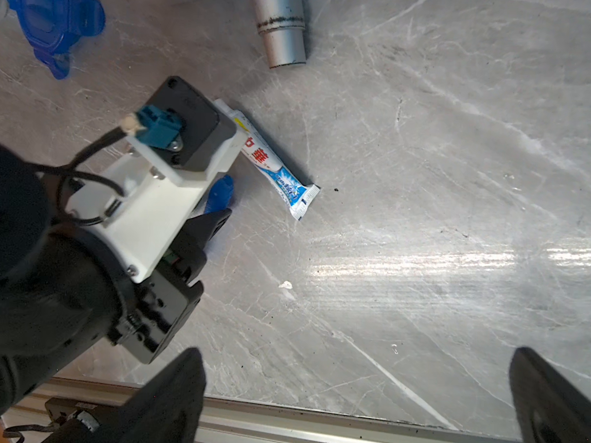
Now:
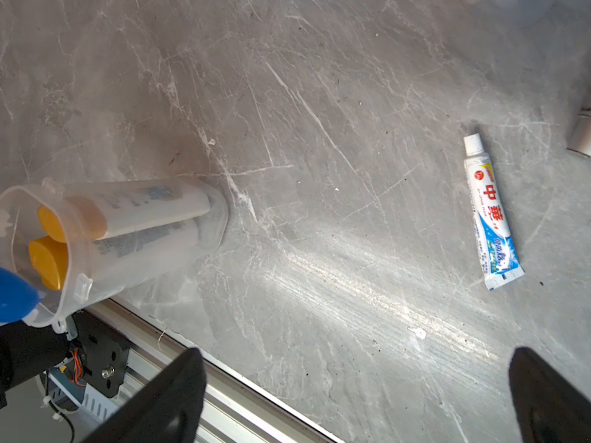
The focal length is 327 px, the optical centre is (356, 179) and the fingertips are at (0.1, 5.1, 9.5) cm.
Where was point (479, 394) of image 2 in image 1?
[352, 310]
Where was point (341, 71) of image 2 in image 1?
[127, 111]
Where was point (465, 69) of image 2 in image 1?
[193, 52]
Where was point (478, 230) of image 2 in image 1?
[266, 176]
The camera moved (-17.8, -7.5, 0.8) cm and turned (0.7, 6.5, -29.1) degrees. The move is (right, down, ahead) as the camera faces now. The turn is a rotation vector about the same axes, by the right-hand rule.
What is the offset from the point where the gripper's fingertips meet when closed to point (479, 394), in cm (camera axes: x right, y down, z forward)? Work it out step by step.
In image 1: (352, 310)
Lens distortion: small
With the camera's turn undone = (352, 310) rotated by (-0.7, -6.5, 29.1) degrees = (250, 289)
Disparity in x = 250 - 479 = -229 px
Pixels from centre = 250 - 356 = -106 px
Depth = (focal length * move right - pixels from centre * move ahead) / disparity = (327 * (-17.8) - (-106) * 0.8) / (-229) = (-5820.6 - (-84.8)) / (-229) = -5735.8 / (-229) = 25.0 cm
Right of the camera ~ 9.5 cm
Down from the camera ~ 15.3 cm
From the fingertips = (right, down, depth) - fingertips = (9.5, 15.3, 25.0) - (0.1, 5.1, 9.5) = (9.4, 10.2, 15.5) cm
Between the fingers? no
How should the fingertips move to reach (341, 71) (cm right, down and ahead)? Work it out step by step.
In image 1: (127, 111)
Lens distortion: small
With the camera's turn undone = (127, 111) rotated by (-0.7, -6.5, 29.1) degrees = (138, -11)
Disparity in x = 138 - 341 = -203 px
Pixels from centre = 138 - 356 = -218 px
Depth = (focal length * move right - pixels from centre * move ahead) / disparity = (327 * (-17.8) - (-218) * 0.8) / (-203) = (-5820.6 - (-174.4)) / (-203) = -5646.2 / (-203) = 27.8 cm
Right of the camera ~ -1.2 cm
Down from the camera ~ -8.6 cm
From the fingertips = (right, down, depth) - fingertips = (-1.2, -8.6, 27.8) - (0.1, 5.1, 9.5) = (-1.3, -13.7, 18.3) cm
Between the fingers? no
